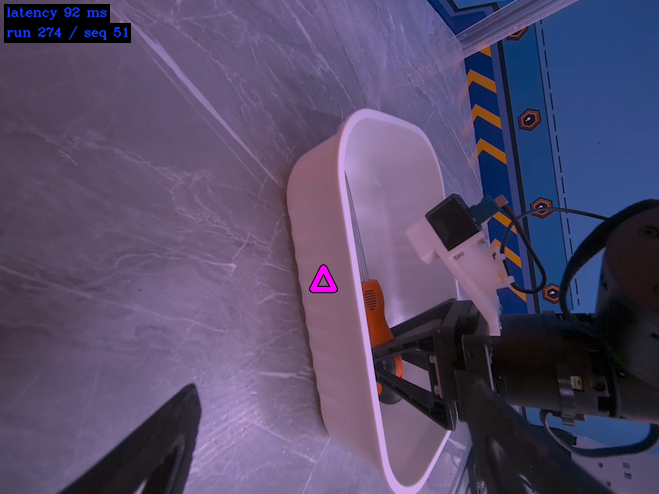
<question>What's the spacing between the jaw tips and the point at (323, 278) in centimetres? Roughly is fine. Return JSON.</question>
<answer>{"value_cm": 9}</answer>
